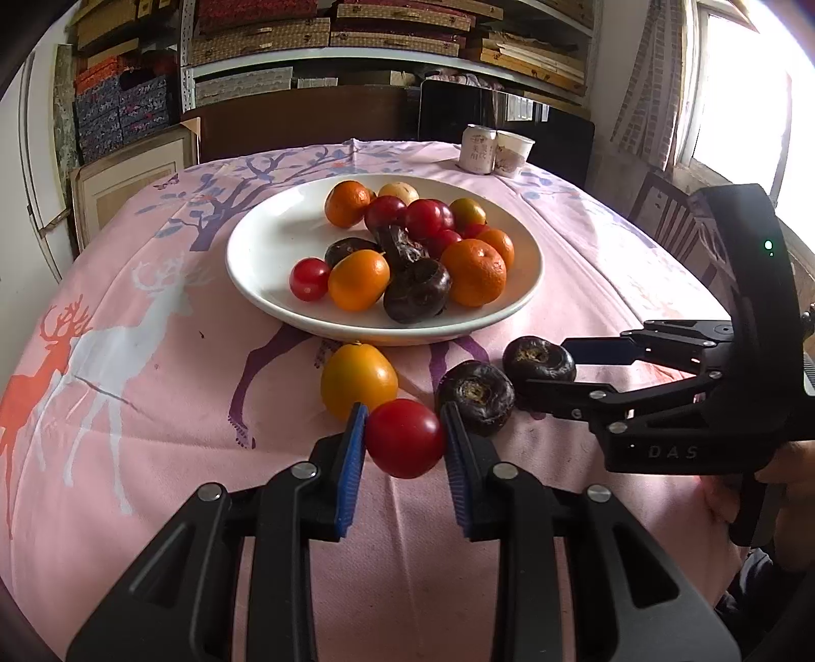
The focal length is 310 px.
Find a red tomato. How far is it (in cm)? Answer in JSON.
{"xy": [403, 433], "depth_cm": 10.5}
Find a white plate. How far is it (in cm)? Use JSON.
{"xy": [287, 228], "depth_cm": 26.8}
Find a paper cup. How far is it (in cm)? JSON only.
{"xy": [513, 148], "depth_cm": 47.4}
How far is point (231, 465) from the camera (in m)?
0.128
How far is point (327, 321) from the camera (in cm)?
19.0
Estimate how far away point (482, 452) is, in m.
0.089
